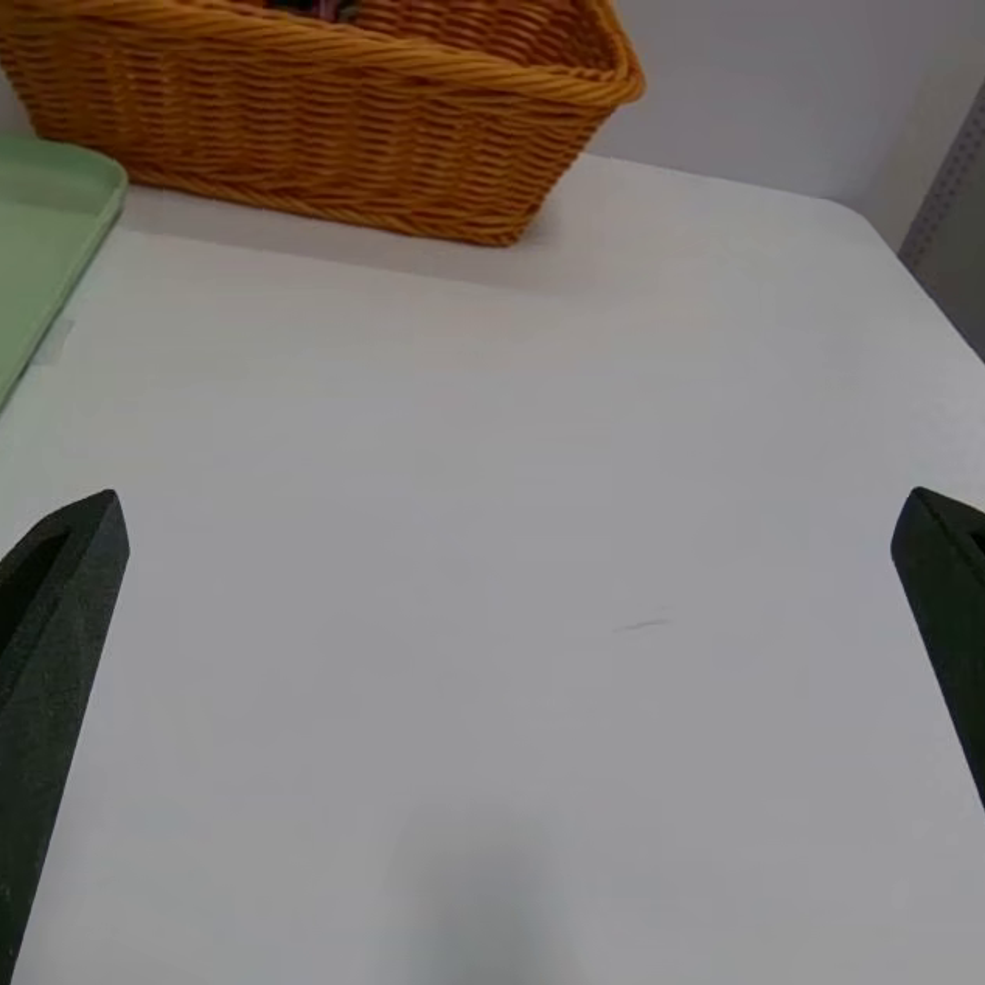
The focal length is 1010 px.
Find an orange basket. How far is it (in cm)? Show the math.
Location: (407, 118)
Edges: (33, 122), (603, 122)
Apparent span = 603 - 33 = 570 px
Physical span ≈ 24.9 cm
Depth = focal length * physical span / apparent span = 1010 * 24.9 / 570 = 44.1 cm
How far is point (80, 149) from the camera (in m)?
0.441
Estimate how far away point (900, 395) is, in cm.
43.3
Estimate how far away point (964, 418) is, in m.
0.428
